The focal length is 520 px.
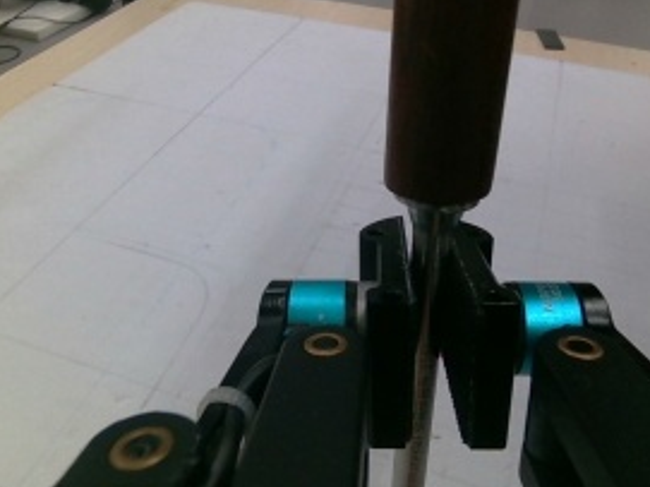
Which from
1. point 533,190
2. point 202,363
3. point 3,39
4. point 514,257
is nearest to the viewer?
point 202,363

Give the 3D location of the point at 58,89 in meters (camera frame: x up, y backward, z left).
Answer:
(0.120, -0.422, 0.207)

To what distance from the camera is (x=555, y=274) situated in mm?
273

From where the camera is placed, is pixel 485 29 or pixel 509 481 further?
pixel 509 481

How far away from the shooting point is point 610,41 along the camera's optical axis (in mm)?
1966

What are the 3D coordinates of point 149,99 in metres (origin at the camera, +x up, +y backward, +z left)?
(0.110, -0.409, 0.133)

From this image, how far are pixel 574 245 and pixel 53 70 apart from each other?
45.6cm

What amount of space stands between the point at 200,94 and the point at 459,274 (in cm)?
36.9

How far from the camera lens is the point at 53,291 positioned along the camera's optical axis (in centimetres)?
27.4

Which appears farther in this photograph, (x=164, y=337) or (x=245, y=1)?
(x=245, y=1)

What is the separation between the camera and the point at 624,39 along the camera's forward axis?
77.77 inches

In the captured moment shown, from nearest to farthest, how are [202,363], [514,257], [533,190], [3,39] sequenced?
[202,363], [514,257], [533,190], [3,39]

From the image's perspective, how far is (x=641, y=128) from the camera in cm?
37.4

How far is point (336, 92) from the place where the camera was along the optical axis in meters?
0.41

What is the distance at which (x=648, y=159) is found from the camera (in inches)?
13.63

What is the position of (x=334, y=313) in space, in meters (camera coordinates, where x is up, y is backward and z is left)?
(-0.011, -0.083, -0.002)

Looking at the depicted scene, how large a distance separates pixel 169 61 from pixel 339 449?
45.8 cm

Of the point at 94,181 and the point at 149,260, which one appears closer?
the point at 149,260

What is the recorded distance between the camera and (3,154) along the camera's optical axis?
1.182ft

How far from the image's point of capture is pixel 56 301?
270 millimetres

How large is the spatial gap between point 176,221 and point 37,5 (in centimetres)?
228.1

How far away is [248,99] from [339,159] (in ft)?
0.35

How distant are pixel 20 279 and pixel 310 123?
8.16 inches
